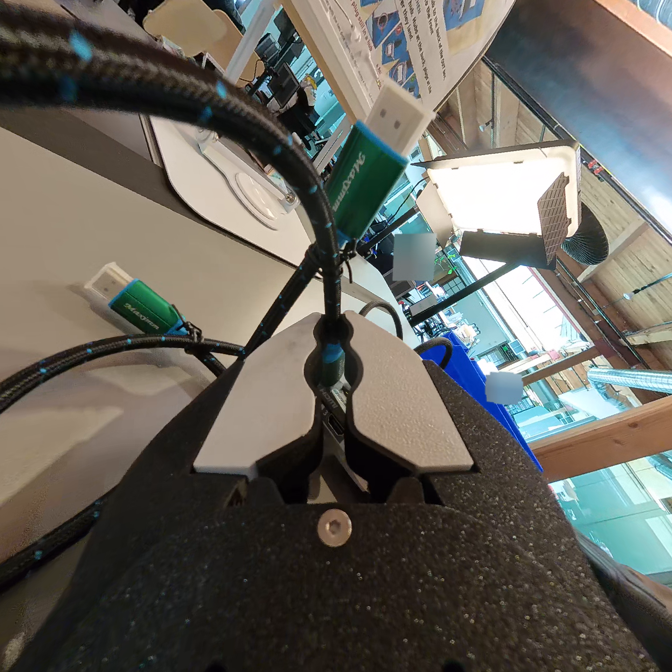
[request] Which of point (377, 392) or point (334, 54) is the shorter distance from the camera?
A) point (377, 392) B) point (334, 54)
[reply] A
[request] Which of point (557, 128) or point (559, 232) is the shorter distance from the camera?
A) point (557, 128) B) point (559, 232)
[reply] B
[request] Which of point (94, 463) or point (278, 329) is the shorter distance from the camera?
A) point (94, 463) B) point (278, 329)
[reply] A
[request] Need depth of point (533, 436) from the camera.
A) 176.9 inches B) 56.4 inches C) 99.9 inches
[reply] A
